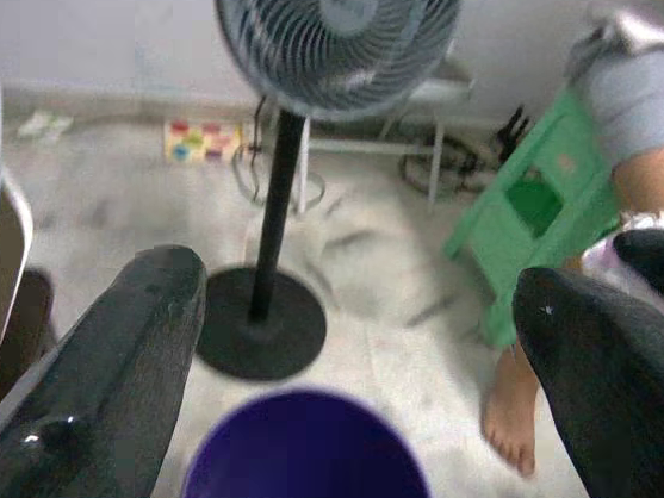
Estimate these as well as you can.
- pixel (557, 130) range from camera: 99.0 centimeters
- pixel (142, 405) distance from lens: 6.8 centimeters
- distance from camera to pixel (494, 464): 90.6 centimeters
